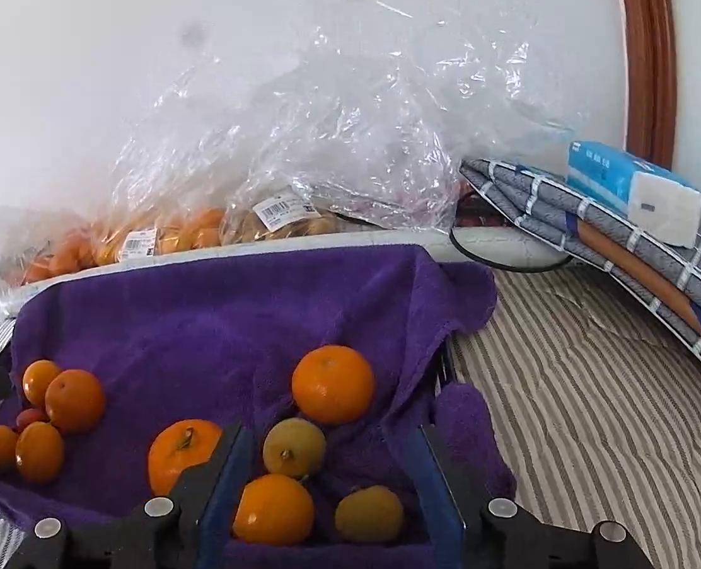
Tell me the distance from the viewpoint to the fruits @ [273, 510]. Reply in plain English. Somewhere near 12.1 centimetres.
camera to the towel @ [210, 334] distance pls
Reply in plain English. Roughly 24.9 centimetres.
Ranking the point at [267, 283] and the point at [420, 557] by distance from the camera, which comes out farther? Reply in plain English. The point at [267, 283] is more distant.
